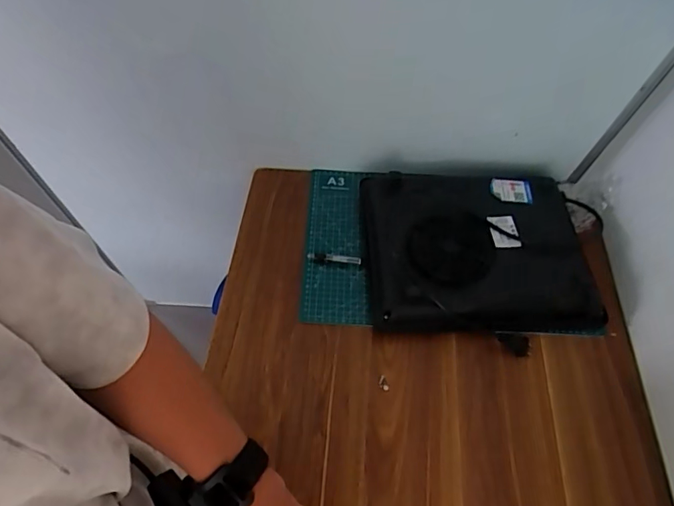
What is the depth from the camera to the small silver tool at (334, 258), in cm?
75.1
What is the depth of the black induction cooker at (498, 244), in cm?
73.4
